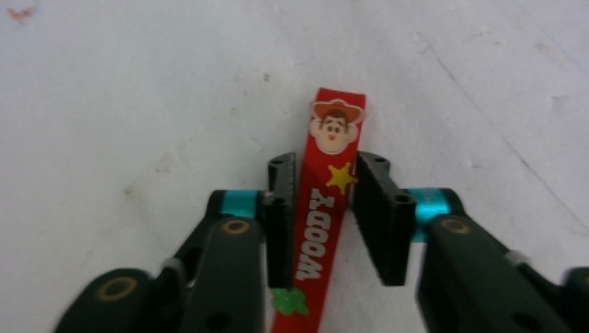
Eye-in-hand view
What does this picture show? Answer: A black robotic gripper with blue bands is positioned around a red strip bearing a cartoon cowboy face and the word WOODY, above a scuffed white surface.
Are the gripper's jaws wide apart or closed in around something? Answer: Closed in around something
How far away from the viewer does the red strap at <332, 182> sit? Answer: 8.5 cm
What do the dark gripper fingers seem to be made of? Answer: Black plastic
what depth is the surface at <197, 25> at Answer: 11.8 cm
